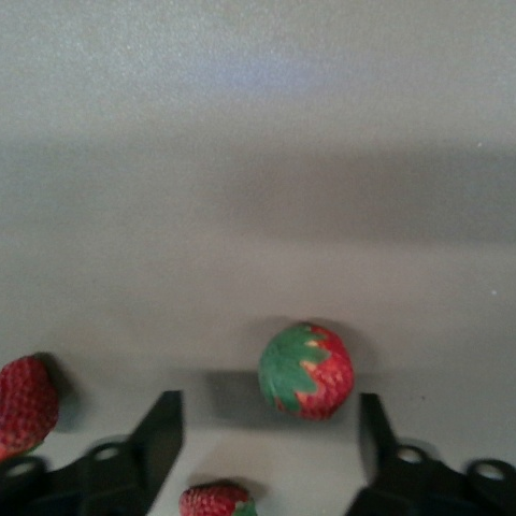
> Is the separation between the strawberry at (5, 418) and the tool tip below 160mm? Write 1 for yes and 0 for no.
1
